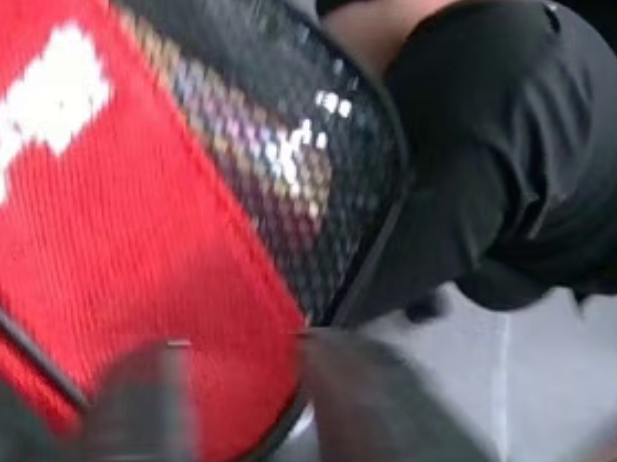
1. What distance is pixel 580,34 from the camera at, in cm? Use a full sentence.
In this image, the depth of pixel 580,34 is roughly 77.3 centimetres.
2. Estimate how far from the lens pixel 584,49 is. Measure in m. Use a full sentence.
Pixel 584,49 lies at roughly 0.773 metres from the camera.
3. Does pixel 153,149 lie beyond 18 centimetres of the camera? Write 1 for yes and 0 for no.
0
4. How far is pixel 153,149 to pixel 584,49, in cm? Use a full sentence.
The distance of pixel 153,149 from pixel 584,49 is about 69.1 centimetres.
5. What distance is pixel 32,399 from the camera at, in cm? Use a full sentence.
In camera coordinates, pixel 32,399 has a depth of 11.3 centimetres.
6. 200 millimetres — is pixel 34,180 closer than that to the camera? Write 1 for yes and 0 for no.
1
